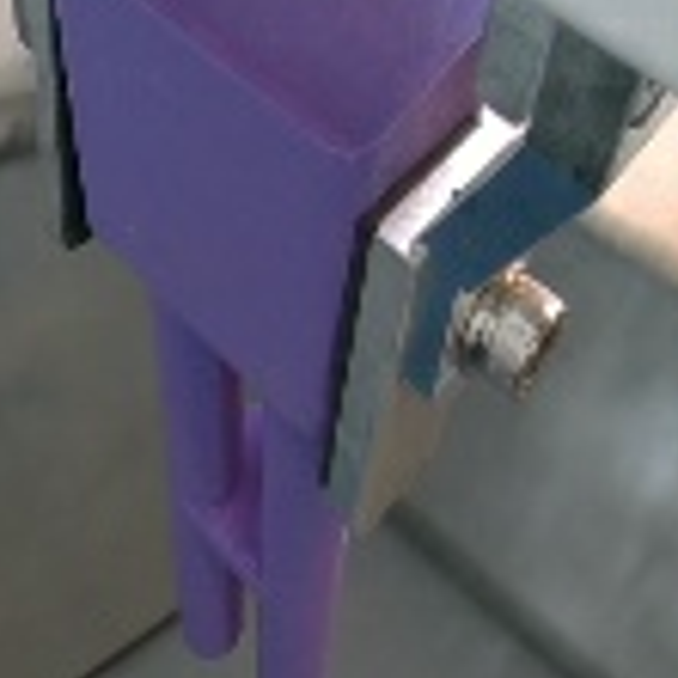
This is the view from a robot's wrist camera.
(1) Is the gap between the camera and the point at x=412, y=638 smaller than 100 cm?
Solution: Yes
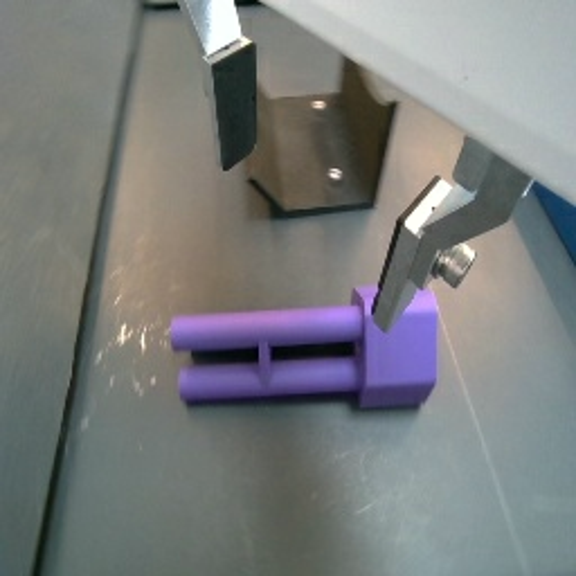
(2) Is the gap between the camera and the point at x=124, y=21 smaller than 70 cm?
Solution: Yes
